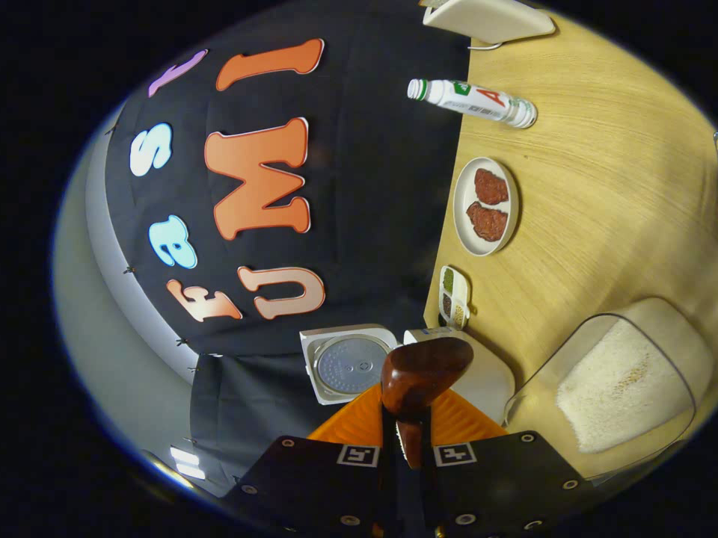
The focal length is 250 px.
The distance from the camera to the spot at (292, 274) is 79.8 cm.
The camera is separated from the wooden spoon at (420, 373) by 7.7 cm.
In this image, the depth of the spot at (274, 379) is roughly 103.5 cm.
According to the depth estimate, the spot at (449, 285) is 63.5 cm from the camera.
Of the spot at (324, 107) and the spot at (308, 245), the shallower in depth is the spot at (324, 107).
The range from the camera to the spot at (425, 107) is 46.8 cm.
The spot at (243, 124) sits 47.1 cm from the camera.
